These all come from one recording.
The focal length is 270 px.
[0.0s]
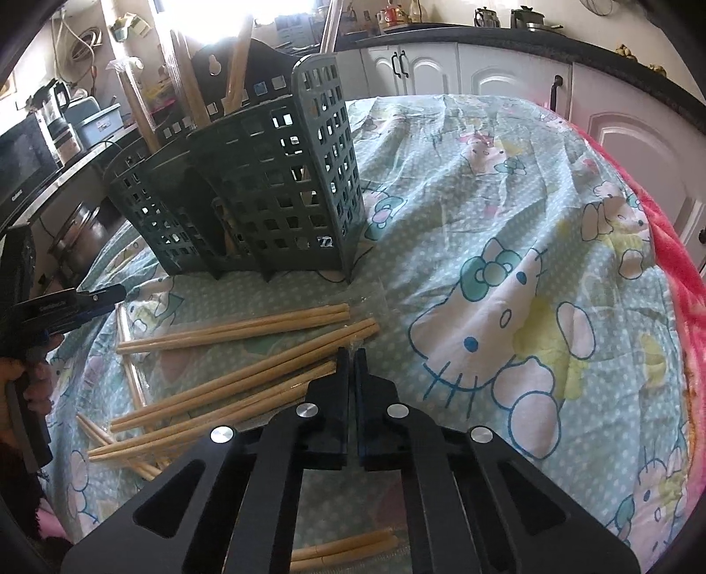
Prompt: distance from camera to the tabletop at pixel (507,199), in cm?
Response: approx. 17.7 cm

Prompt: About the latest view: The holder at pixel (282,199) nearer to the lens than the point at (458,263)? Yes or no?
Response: yes

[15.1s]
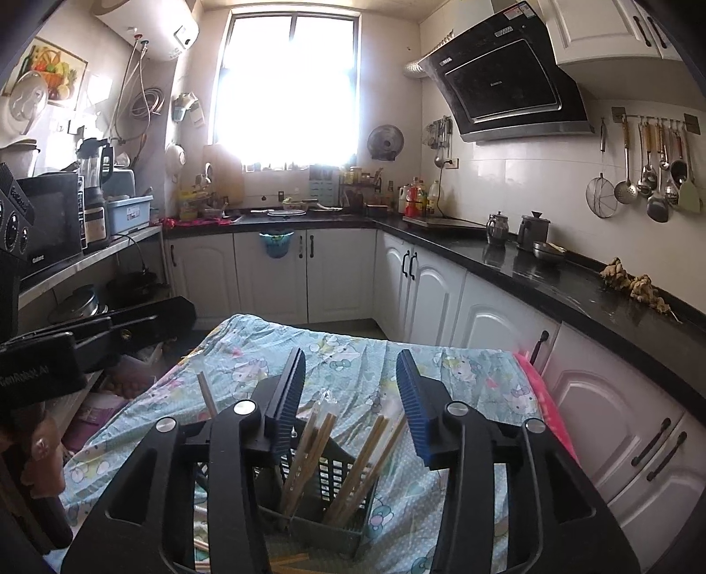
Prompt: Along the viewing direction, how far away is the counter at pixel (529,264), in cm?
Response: approx. 73.7 cm

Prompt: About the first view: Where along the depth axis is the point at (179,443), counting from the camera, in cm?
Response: approx. 10.7 cm

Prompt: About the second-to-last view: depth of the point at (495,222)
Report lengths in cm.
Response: approx. 16.2 cm

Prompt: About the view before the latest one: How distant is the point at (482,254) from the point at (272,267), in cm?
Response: approx. 13.4 cm

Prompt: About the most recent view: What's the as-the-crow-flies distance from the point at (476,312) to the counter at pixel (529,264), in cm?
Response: approx. 24.5 cm

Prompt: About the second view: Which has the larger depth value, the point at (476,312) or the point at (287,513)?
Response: the point at (476,312)

